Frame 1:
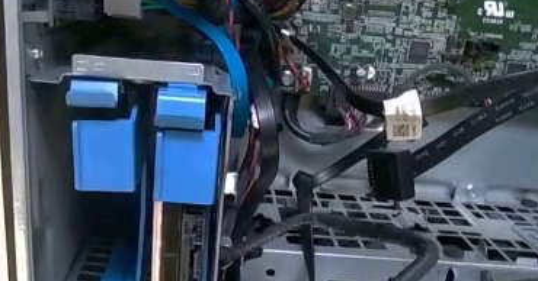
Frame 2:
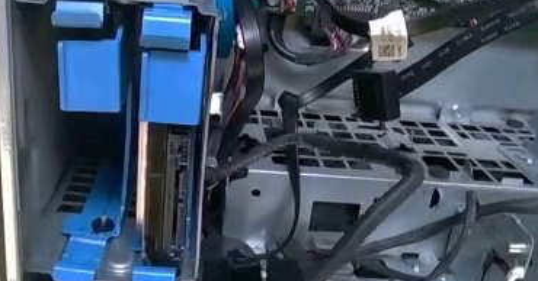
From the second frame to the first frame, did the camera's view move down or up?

Up

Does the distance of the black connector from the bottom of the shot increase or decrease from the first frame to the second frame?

Increase

